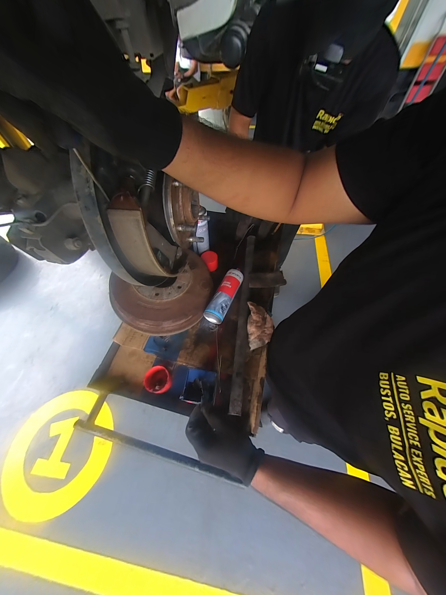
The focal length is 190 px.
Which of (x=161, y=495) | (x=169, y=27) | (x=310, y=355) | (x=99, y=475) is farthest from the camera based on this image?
(x=99, y=475)

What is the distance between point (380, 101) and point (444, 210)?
87.2cm

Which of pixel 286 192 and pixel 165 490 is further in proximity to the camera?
pixel 165 490

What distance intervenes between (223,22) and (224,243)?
22.75 inches

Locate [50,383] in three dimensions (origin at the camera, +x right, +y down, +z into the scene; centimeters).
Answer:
(-134.3, 67.2, 151.3)

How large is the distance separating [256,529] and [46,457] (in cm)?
137.3

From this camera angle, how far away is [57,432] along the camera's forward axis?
134.3 centimetres

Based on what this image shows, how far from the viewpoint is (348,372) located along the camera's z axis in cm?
22.6

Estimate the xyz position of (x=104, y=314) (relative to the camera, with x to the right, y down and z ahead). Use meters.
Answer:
(-1.107, 0.159, 1.809)

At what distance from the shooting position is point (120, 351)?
24.36 inches

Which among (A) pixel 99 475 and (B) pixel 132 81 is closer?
(B) pixel 132 81

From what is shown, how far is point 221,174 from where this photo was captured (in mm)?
226

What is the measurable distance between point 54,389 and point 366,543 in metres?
1.955

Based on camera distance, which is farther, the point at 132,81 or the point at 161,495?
the point at 161,495

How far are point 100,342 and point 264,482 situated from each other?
1767 millimetres

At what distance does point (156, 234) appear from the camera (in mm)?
357

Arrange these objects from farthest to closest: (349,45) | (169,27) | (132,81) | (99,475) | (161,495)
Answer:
1. (99,475)
2. (161,495)
3. (169,27)
4. (349,45)
5. (132,81)

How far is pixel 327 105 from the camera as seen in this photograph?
2.106 ft

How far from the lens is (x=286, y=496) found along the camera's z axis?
29.2cm

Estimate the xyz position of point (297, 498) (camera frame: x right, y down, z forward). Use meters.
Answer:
(0.110, 0.299, 0.288)

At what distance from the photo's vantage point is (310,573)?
91.7 cm

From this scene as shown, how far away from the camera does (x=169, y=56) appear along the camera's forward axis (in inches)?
28.70

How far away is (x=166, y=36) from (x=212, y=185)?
84.7 centimetres
